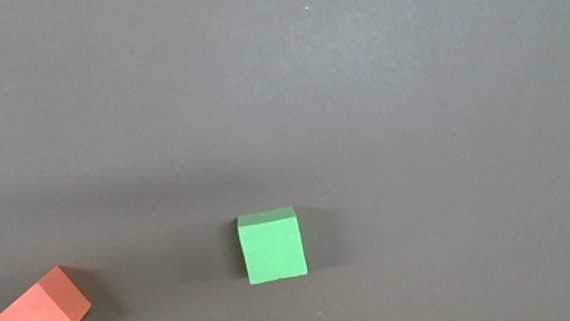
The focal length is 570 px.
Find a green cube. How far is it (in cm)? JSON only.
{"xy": [269, 235], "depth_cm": 56.3}
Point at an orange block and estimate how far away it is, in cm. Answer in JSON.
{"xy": [49, 309], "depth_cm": 57.5}
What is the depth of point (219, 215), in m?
0.621
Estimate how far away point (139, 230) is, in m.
0.624
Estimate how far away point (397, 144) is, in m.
0.607
